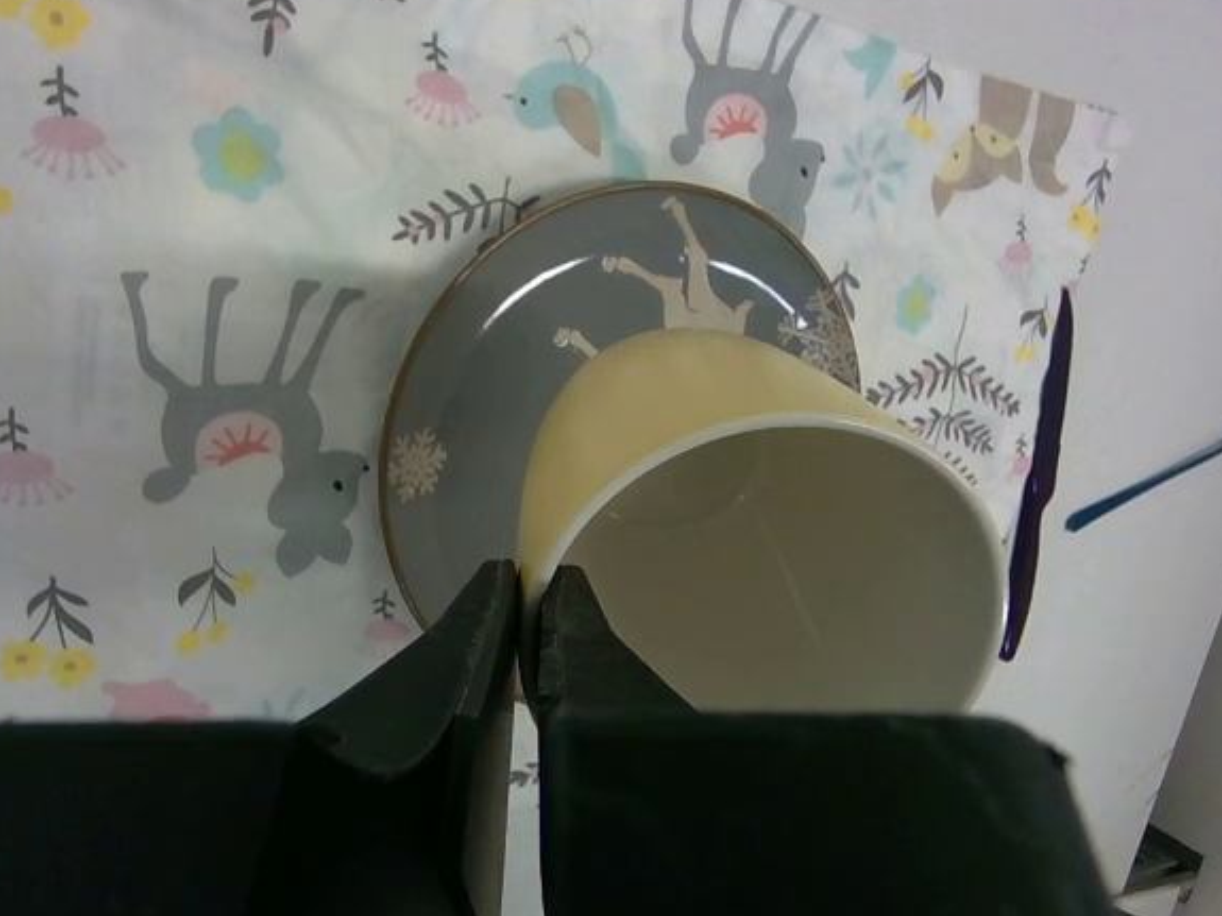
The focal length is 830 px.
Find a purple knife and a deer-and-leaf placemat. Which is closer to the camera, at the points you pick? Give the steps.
Purple knife: at (1042, 466), depth ≈ 45.5 cm
Deer-and-leaf placemat: at (90, 287), depth ≈ 24.4 cm
Comparison: 24.4 < 45.5
Answer: deer-and-leaf placemat
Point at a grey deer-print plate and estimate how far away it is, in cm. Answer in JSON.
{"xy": [491, 415], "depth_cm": 30.3}
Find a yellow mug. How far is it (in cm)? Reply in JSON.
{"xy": [770, 521], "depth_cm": 20.1}
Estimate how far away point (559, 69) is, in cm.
28.6
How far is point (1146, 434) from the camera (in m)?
0.490
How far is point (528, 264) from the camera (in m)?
0.286
